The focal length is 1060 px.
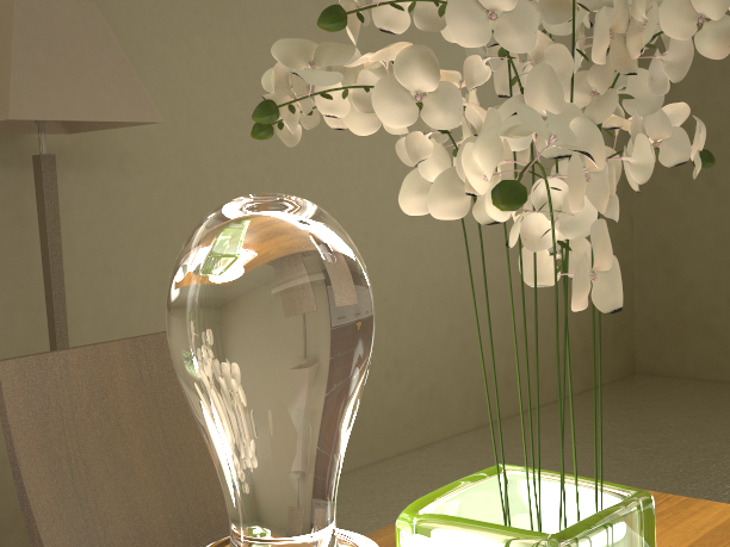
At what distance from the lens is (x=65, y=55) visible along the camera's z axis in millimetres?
2907

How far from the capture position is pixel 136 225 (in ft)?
12.1

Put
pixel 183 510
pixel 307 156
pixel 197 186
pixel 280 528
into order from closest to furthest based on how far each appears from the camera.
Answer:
pixel 280 528
pixel 183 510
pixel 197 186
pixel 307 156

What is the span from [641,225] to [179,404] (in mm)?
5236

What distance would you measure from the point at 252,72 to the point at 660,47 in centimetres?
312

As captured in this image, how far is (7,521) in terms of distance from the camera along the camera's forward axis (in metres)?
3.33

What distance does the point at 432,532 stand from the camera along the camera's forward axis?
0.58 metres

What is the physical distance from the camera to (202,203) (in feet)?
12.9

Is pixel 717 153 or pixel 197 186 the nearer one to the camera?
pixel 197 186

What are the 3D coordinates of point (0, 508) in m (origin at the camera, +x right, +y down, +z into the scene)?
(-1.16, 0.75, 3.31)

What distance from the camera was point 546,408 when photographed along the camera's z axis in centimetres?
569

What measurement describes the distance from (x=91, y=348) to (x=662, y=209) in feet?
17.5

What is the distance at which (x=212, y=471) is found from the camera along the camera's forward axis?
5.32 feet

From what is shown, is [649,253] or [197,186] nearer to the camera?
[197,186]

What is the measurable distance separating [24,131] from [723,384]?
4.37m

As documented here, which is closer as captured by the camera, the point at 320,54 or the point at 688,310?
the point at 320,54

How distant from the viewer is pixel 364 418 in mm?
4628

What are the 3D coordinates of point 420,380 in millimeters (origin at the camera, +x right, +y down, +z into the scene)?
(259, 502, 4925)

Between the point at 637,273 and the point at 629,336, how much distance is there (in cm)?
39

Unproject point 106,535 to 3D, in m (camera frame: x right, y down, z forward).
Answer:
(-0.36, 0.36, 1.44)

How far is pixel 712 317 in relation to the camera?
620cm

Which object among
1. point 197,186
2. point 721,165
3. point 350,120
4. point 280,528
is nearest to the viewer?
point 280,528

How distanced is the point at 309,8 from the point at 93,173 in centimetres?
126
